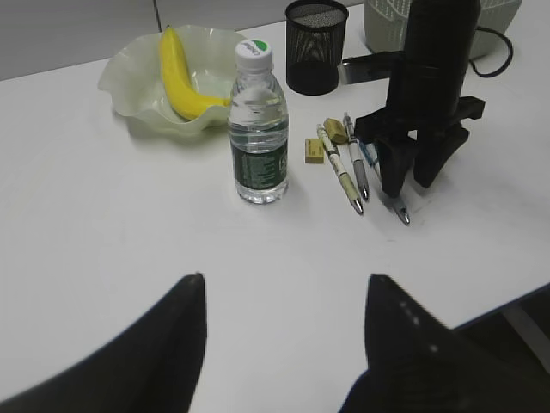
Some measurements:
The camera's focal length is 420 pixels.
The side of the gripper that the grey pen at 363,175 is on is the right.
In the tool frame, the up-or-down offset from the tool line to the white cap is 6 centimetres up.
The horizontal offset in the image from the tool tip to the bottle is 2 centimetres to the left.
To be level with the white cap, the gripper must still advance 26 centimetres.
